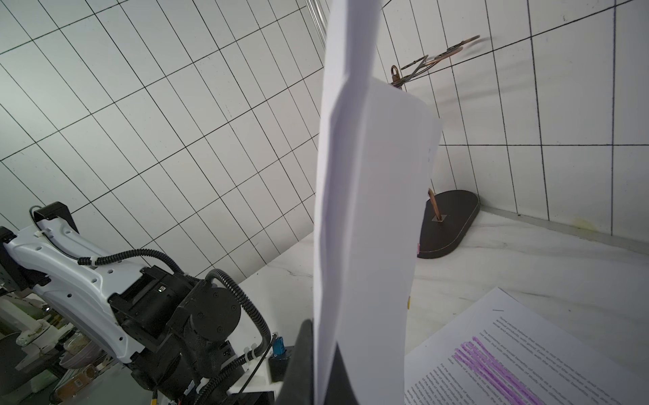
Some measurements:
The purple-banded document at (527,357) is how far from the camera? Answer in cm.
28.3 cm
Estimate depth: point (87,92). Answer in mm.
576 mm
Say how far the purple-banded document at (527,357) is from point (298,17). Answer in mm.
909 mm
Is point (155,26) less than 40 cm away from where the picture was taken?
no
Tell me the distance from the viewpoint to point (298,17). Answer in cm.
72.2 cm
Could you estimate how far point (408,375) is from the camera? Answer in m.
0.327 m
